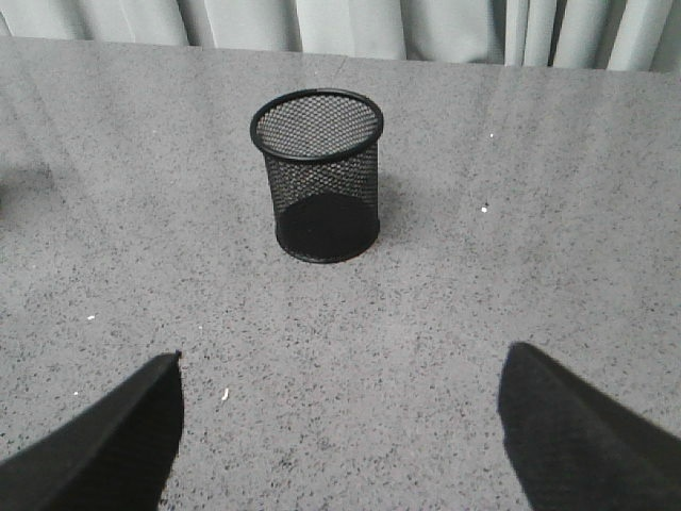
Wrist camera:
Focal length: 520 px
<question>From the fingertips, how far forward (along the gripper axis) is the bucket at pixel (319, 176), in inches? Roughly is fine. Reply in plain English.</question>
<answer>Roughly 9 in.</answer>
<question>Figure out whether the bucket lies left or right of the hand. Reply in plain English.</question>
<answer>left</answer>
